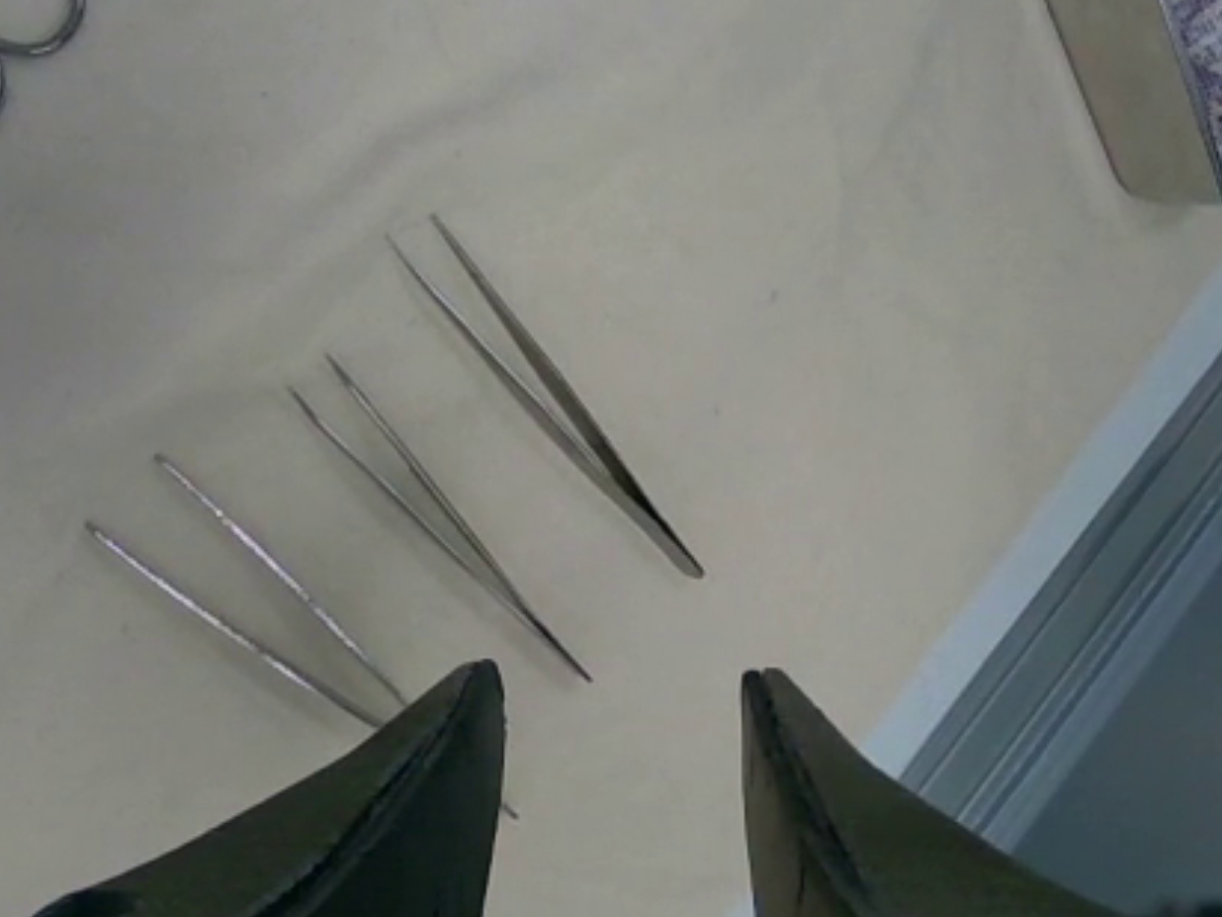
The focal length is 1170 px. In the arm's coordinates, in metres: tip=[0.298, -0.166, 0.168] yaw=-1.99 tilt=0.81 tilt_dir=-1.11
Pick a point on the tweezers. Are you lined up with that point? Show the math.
Tweezers: pixel (567, 422)
Going straight down, the gripper lands at: (290, 470)
Gap right in the picture ≈ 0.074 m
Gap up in the picture ≈ 0.003 m
Picture right, in the arm's axes = (cos(yaw), sin(yaw)) = (cos(-1.99), sin(-1.99)) = (-0.407, -0.913)
Picture up, in the arm's axes = (-sin(yaw), cos(yaw)) = (0.913, -0.407)
Move = gap right × picture right + gap up × picture up = 0.074 × (-0.407, -0.913) + 0.003 × (0.913, -0.407) = (-0.027, -0.069) m
Goal = tip + move = (0.298, -0.166) + (-0.027, -0.069) = (0.271, -0.235) m
Distance to move = √((-0.027)² + (-0.069)²) = 0.074 m
Lined up (within 0.02 m)? 0.074 ≥ 0.02, so no
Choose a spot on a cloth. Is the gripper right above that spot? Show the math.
Cloth: pixel (734, 96)
Going straight down, the gripper lands at: (290, 470)
Gap right in the picture ≈ 0.126 m
Gap up in the picture ≈ 0.087 m
Picture right, in the arm's axes = (cos(yaw), sin(yaw)) = (cos(-1.99), sin(-1.99)) = (-0.407, -0.913)
Picture up, in the arm's axes = (-sin(yaw), cos(yaw)) = (0.913, -0.407)
Move = gap right × picture right + gap up × picture up = 0.126 × (-0.407, -0.913) + 0.087 × (0.913, -0.407) = (0.028, -0.150) m
Goal = tip + move = (0.298, -0.166) + (0.028, -0.150) = (0.326, -0.316) m
Distance to move = √(0.028² + (-0.150)²) = 0.153 m
Lined up (within 0.02 m)? 0.153 ≥ 0.02, so no
